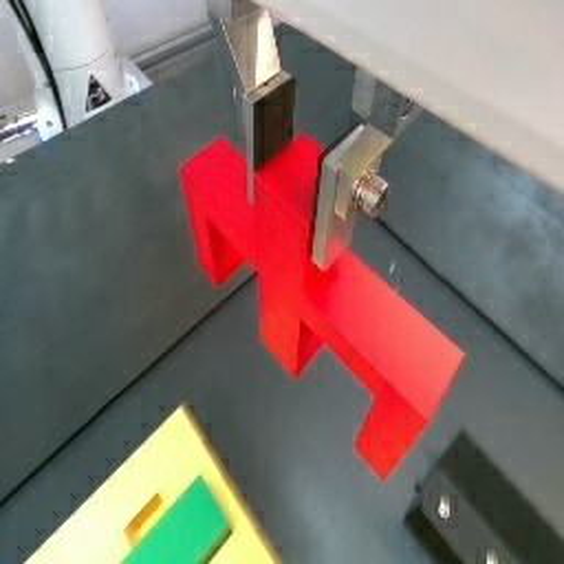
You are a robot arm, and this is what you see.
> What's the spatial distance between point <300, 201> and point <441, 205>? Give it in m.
approx. 0.413 m
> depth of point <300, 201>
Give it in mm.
approx. 138 mm
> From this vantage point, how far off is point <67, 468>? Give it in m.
approx. 0.352 m
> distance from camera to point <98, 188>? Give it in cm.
approx. 36.1 cm
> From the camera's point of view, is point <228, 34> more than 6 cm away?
yes
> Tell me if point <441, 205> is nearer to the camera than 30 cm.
no
